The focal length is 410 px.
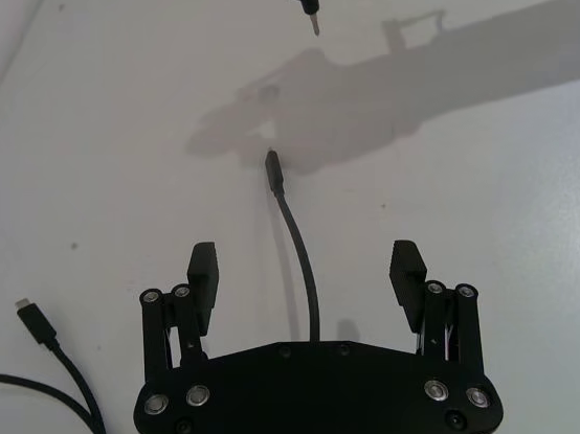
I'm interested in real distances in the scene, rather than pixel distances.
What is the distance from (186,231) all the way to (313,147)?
11.9 cm

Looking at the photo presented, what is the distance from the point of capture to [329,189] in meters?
0.309

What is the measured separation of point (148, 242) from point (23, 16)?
33.8 cm

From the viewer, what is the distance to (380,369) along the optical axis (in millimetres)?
113

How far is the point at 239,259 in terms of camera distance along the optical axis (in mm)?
303

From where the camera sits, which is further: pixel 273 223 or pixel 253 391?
pixel 273 223

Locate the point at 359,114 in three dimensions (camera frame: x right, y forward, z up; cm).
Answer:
(5.5, 32.4, 8.1)

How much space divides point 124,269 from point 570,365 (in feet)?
1.013

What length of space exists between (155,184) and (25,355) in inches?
6.49

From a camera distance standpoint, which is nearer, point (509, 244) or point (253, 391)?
point (253, 391)

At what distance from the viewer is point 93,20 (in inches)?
17.48

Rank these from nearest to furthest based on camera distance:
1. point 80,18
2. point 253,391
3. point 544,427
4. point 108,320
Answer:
point 253,391 < point 544,427 < point 108,320 < point 80,18

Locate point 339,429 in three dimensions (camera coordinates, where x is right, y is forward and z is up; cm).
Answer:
(1.2, 10.1, -5.2)

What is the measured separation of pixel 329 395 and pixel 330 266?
179mm

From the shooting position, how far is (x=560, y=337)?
0.243 meters

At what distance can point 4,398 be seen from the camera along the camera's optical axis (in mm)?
311

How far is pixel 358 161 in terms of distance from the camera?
311mm

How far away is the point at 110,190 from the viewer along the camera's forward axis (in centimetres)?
35.5

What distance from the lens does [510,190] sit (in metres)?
0.274

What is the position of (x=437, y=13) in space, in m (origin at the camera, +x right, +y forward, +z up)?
(0.124, 0.340, 0.172)

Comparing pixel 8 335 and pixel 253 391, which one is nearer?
pixel 253 391

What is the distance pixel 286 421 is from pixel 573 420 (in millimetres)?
209

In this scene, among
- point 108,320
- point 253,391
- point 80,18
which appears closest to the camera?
point 253,391
